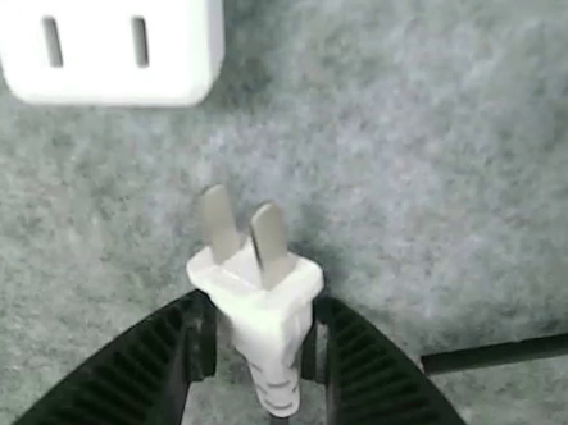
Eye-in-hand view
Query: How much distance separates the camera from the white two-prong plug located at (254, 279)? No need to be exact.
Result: About 11 centimetres
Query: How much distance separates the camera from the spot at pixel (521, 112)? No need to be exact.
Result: About 10 centimetres
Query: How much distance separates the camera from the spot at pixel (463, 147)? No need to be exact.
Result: About 10 centimetres
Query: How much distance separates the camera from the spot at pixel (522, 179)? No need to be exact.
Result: About 10 centimetres
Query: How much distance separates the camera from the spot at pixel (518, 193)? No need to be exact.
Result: About 10 centimetres
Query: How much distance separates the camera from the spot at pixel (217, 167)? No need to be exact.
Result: About 10 centimetres
